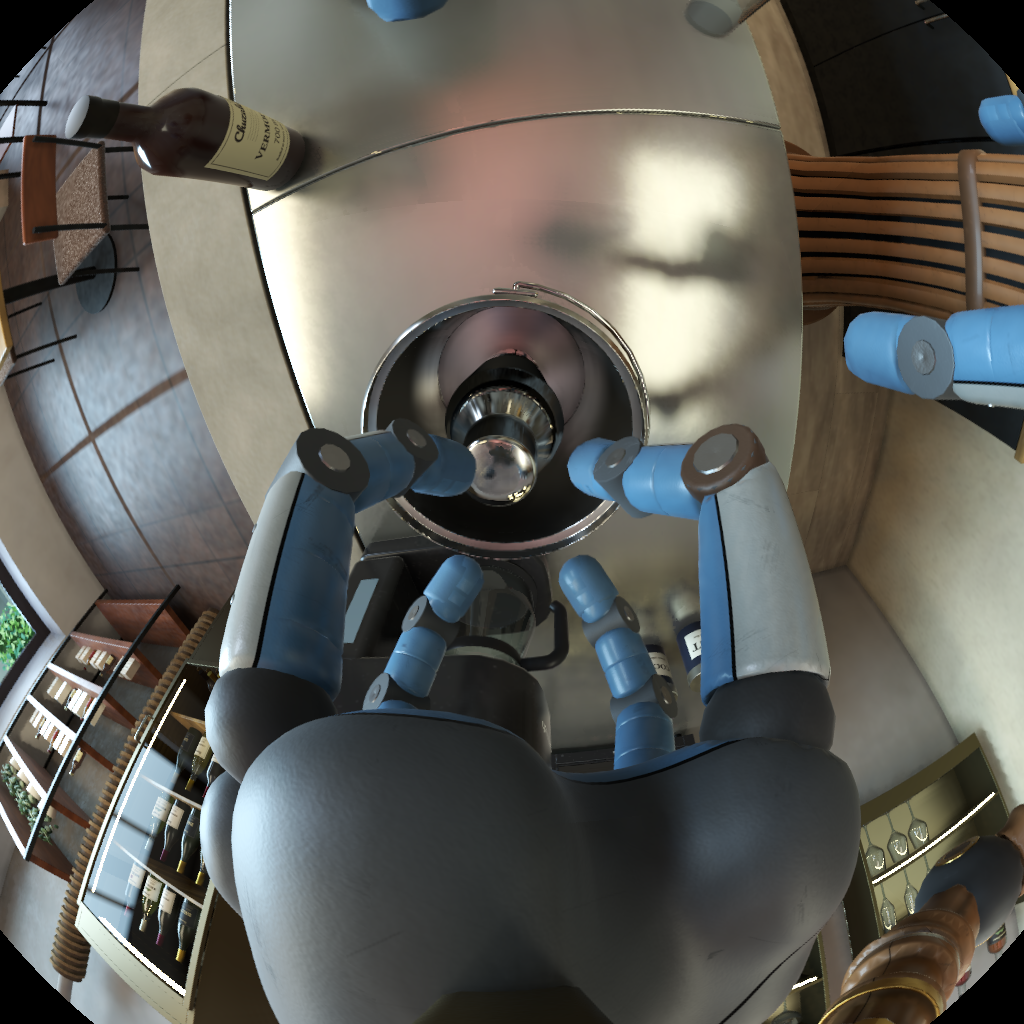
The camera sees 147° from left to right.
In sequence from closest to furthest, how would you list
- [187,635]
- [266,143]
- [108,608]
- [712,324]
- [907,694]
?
[266,143] → [712,324] → [907,694] → [187,635] → [108,608]

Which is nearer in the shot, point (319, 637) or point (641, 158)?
point (319, 637)

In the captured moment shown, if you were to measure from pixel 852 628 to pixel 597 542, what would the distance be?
73.23 inches

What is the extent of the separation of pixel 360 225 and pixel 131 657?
2.814 metres

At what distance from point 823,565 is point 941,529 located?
793 millimetres

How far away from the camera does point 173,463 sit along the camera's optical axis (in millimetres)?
1500

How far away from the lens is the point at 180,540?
1.776 meters

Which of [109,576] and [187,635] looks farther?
[109,576]

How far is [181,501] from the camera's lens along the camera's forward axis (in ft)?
5.330

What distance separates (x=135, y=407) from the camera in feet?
4.346

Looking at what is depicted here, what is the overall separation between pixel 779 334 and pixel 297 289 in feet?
1.805

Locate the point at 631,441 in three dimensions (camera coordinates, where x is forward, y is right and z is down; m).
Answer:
(0.123, 0.038, -0.023)

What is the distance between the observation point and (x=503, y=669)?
334mm

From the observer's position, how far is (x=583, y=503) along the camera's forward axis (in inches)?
12.06

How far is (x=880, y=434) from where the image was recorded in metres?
1.294

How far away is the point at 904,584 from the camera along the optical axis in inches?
47.92

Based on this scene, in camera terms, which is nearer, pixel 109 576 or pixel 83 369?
pixel 83 369

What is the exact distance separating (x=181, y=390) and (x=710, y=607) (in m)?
2.038

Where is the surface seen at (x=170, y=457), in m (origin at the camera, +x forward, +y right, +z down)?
(1.481, -1.727, -0.276)

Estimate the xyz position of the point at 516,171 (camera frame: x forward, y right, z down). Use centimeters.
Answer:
(28.8, 0.4, -33.1)

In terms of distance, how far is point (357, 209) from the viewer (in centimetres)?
30.6

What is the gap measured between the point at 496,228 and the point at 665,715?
41.1 centimetres

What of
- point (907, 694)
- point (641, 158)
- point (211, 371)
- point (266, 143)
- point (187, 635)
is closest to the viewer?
point (266, 143)
